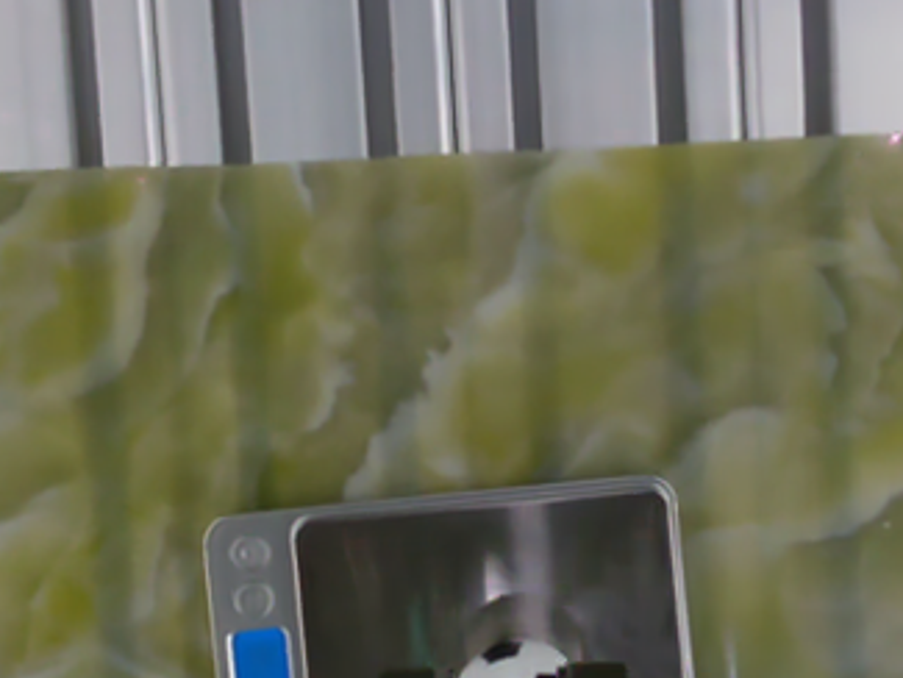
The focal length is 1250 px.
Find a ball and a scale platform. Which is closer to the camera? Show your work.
Ball: at (509, 676), depth ~ 29.9 cm
Scale platform: at (487, 559), depth ~ 33.4 cm
Depths: 29.9 < 33.4
Answer: ball
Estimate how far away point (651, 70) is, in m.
0.344
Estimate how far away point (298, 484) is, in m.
0.346
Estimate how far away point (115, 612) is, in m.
0.347
